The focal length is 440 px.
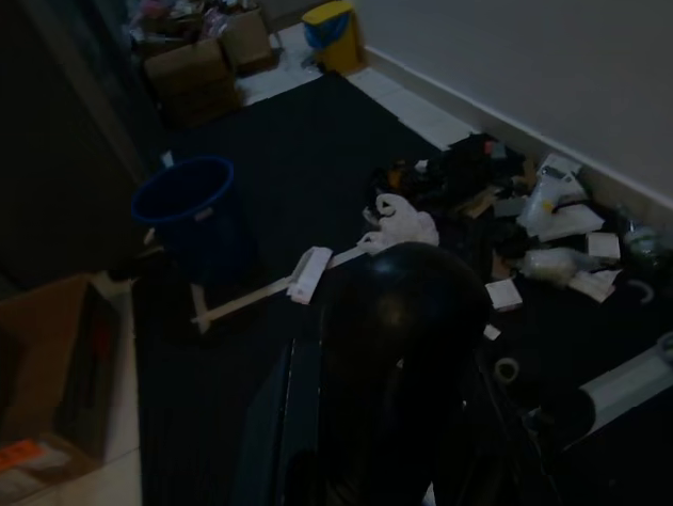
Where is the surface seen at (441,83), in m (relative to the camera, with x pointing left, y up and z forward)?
(-0.320, 0.516, 1.311)

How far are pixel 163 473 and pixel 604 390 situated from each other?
2.248 feet

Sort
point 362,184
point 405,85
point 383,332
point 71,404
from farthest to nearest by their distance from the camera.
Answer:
point 405,85 > point 362,184 > point 71,404 > point 383,332

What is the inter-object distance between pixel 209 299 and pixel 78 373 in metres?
0.284

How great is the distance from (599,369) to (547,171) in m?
0.482

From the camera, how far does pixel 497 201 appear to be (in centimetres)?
95.1

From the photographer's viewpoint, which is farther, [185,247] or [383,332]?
[185,247]

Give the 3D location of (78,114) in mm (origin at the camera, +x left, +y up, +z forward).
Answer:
(529, 284, 889)

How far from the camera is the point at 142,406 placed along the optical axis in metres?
0.789

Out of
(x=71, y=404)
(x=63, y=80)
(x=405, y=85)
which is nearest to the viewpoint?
(x=71, y=404)

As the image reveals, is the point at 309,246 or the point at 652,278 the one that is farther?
the point at 309,246

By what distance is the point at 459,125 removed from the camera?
1.261 m

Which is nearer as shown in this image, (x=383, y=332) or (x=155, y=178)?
(x=383, y=332)

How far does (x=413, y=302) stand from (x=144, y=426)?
830mm

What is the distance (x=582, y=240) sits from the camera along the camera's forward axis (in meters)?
0.832

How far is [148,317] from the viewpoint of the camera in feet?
3.122

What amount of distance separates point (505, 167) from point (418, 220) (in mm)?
341

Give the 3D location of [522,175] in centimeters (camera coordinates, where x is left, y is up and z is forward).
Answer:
(-44.1, 18.4, 101.9)

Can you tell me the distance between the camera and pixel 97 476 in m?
0.714

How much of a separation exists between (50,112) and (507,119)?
40.65 inches

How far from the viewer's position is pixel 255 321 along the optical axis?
88.0 cm

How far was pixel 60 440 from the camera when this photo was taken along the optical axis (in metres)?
0.652

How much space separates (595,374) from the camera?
647 millimetres
